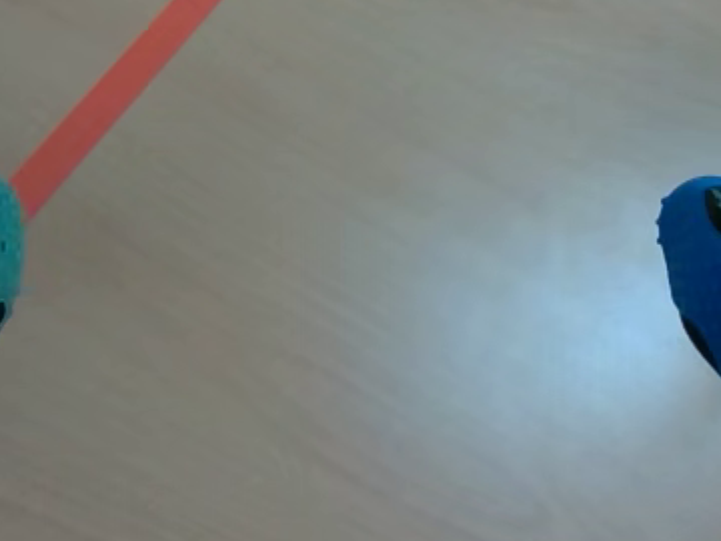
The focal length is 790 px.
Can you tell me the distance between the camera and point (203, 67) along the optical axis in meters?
0.374

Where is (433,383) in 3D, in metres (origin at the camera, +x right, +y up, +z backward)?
(0.030, -0.045, -0.325)

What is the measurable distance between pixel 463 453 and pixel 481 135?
146 millimetres

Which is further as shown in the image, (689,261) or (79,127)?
(79,127)

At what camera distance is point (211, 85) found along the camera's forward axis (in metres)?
0.370

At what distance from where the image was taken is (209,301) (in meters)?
0.334

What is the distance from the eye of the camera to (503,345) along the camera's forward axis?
332 mm

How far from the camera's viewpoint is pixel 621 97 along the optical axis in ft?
1.240

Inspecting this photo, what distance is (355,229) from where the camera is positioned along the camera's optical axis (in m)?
0.348

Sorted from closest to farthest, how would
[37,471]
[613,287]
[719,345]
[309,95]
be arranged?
[719,345], [37,471], [613,287], [309,95]

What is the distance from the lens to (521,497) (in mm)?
311

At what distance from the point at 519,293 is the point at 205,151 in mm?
154

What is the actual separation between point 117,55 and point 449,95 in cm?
16.1

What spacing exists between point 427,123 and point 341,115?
4.1 cm

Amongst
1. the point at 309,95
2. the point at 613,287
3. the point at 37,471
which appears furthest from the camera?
the point at 309,95

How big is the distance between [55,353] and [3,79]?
137 millimetres

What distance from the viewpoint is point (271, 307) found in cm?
33.4

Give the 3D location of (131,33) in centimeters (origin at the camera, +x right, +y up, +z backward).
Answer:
(-11.2, 11.6, -38.0)

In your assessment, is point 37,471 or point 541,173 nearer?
point 37,471

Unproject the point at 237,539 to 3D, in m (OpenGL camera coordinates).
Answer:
(-0.045, -0.098, -0.303)

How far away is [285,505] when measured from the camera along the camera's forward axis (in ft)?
1.008

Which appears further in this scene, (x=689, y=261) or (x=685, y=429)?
(x=685, y=429)

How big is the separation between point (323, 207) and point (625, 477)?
16.9 cm
